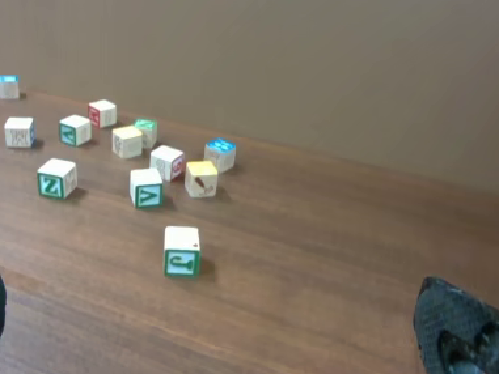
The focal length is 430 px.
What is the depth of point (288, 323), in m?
0.328
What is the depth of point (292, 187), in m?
0.522
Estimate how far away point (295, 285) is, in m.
0.367
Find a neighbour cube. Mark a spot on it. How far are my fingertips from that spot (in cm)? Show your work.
Where the fingertips would meet: at (209, 297), depth ≈ 9.5 cm
Neighbour cube: at (146, 181), depth ≈ 44.3 cm
Ahead = object depth - fingertip depth = 44.3 - 9.5 = 34.8 cm
Right of the fingertips ≈ -6.7 cm
Down from the fingertips ≈ 0.7 cm
Distance = √(ahead² + right² + down²) = √(34.8² + (-6.7)² + 0.7²) = 35.4 cm
